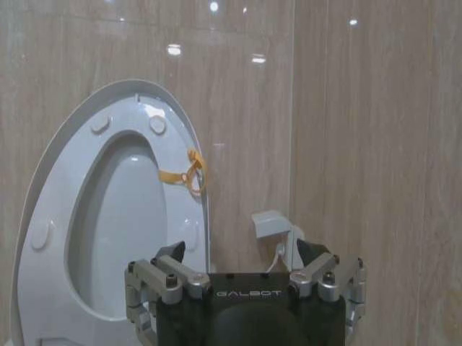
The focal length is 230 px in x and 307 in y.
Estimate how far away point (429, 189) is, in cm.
32.2
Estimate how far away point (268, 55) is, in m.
0.834
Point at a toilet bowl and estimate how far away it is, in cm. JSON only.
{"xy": [99, 212], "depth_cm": 51.5}
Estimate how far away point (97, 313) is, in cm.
47.1
